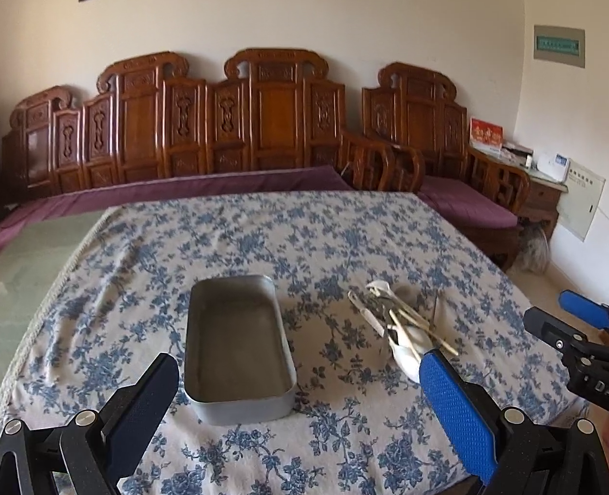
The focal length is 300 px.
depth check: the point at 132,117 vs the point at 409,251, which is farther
the point at 132,117
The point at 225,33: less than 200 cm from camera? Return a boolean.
true
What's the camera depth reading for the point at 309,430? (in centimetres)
28.8 cm
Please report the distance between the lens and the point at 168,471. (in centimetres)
22.3 cm
